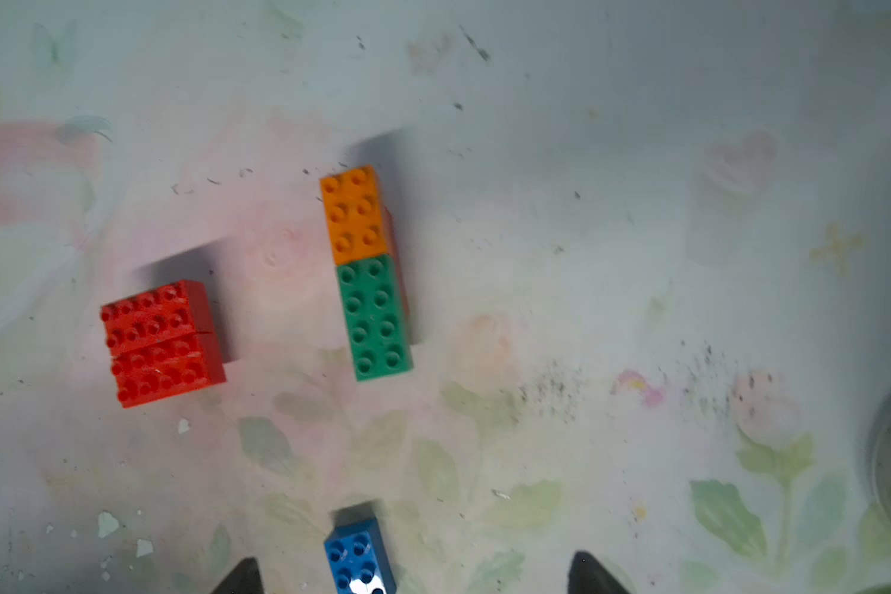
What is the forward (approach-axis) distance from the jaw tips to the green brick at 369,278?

15.8cm.

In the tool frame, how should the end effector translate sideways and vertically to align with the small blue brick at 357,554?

Left by 3.1cm, then down by 13.5cm.

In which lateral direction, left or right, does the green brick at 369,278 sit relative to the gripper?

Left.

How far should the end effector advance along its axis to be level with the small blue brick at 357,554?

10.7cm.

